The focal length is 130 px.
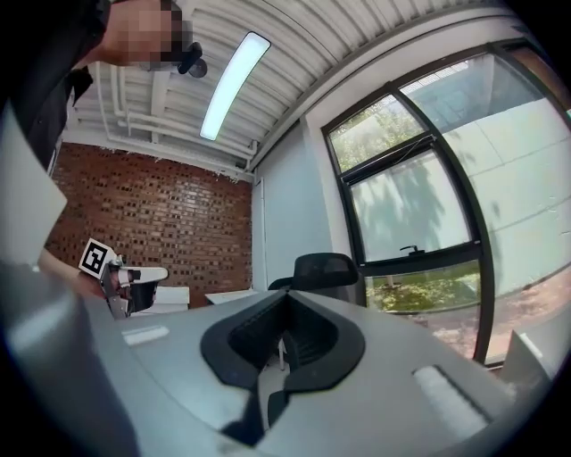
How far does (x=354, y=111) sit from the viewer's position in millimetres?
1176

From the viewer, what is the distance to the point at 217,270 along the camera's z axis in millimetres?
1548

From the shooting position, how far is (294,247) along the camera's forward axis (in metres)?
1.25

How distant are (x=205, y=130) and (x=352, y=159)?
63.73 inches

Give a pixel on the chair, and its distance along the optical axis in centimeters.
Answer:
(322, 267), 59.7 centimeters

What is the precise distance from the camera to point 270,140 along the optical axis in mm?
1757

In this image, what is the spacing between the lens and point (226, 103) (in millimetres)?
960

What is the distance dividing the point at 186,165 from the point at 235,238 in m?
1.31

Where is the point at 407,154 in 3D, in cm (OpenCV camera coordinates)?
(93.2, -53.9, 79.6)

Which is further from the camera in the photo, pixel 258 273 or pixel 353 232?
pixel 258 273

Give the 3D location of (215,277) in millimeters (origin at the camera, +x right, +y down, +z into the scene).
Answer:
(-933, 686, 1512)

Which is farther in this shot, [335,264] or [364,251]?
[364,251]

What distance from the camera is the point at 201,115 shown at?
52.23 inches

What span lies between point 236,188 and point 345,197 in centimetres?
165.6

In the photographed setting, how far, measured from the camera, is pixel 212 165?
187.2cm

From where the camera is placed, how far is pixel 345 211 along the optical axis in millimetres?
1155

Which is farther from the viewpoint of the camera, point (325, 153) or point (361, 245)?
point (325, 153)

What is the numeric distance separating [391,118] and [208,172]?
237.2 cm
